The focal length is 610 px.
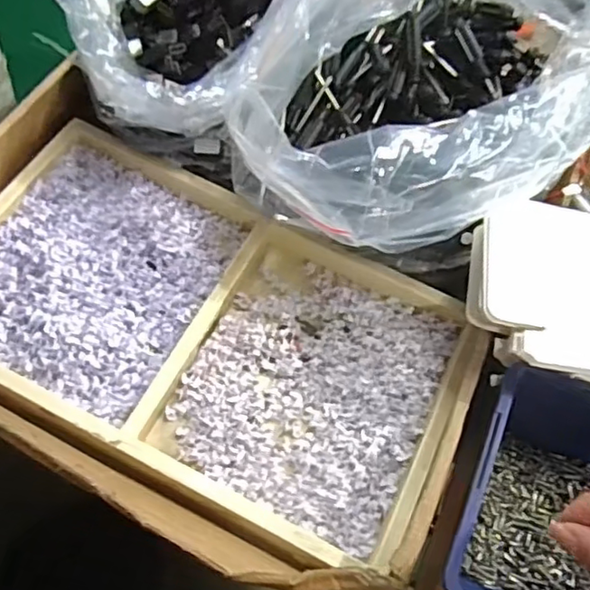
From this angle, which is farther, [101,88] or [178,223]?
[178,223]

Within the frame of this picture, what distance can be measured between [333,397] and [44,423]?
17.5 centimetres

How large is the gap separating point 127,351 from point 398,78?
0.872 feet

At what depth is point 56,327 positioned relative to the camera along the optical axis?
1.157ft

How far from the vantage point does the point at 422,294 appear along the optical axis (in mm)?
424

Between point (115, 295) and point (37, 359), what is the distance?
0.064 meters

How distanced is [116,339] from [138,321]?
0.88 inches

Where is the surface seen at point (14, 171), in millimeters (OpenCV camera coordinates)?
(-191, -84, 414)

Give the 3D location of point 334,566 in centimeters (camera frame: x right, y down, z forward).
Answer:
(2.1, 14.4, 31.3)

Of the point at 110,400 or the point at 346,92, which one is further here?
the point at 346,92

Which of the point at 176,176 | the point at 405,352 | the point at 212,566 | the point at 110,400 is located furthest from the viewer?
the point at 176,176

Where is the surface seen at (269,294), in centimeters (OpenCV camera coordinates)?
(-1.8, 0.0, 41.7)

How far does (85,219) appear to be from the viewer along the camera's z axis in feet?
1.307

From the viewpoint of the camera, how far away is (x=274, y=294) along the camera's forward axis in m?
0.418

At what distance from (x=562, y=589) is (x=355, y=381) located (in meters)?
0.163

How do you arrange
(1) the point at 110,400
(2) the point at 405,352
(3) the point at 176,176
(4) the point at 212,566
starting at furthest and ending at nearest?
(3) the point at 176,176 → (2) the point at 405,352 → (1) the point at 110,400 → (4) the point at 212,566

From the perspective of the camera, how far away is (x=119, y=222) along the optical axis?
405mm

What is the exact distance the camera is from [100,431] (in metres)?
0.332

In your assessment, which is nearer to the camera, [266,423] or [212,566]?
[212,566]

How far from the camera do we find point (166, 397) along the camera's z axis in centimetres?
35.9

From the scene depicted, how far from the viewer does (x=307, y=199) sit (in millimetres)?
353

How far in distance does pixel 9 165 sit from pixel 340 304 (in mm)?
241

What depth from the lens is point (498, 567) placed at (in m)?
0.338
